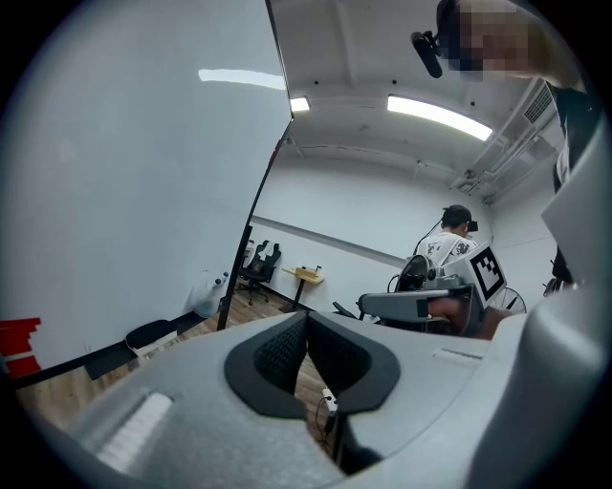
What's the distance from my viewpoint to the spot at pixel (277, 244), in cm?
The camera is 307.9 centimetres from the spot at pixel (277, 244).
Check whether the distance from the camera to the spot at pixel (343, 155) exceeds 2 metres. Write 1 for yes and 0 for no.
1
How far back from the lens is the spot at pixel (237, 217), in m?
Looks like 0.490 metres.
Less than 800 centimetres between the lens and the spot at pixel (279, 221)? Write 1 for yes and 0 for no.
1
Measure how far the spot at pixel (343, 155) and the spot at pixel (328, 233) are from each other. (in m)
Around 1.661 metres.
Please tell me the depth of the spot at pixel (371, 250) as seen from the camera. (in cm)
That's 244.2 centimetres.
